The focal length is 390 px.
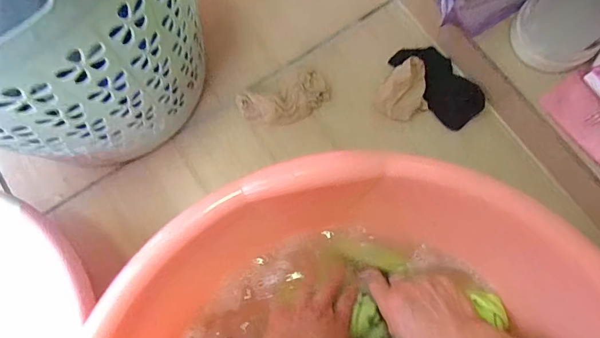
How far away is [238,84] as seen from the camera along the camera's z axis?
55.4 cm

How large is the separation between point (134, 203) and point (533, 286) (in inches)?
18.52

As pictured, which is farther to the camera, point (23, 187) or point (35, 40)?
point (23, 187)

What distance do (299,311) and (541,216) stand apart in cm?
24.3

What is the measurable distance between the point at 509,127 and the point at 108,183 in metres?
0.54

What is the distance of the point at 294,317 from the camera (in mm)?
400

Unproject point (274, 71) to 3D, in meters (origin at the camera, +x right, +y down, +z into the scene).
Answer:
(-0.037, -0.142, 0.562)

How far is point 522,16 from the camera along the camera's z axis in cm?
46.3

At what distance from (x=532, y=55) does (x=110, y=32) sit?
0.46 m

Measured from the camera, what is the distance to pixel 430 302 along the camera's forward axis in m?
0.39

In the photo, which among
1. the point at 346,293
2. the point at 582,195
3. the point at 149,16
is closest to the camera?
the point at 149,16

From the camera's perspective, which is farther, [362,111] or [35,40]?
[362,111]

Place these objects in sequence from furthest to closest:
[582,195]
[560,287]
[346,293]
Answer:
1. [582,195]
2. [346,293]
3. [560,287]

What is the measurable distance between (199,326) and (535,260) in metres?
0.34

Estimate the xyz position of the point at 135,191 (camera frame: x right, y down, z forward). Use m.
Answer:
(-0.219, 0.029, 0.514)

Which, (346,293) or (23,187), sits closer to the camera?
(346,293)

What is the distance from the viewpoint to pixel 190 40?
0.42 metres

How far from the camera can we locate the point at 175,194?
517 millimetres

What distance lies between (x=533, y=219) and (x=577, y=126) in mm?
219

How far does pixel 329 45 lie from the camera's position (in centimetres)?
57.4

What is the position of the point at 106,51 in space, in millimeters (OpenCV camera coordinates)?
(-143, -87, 286)

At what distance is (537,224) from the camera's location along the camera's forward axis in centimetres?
31.9

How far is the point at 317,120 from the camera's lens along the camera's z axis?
538mm
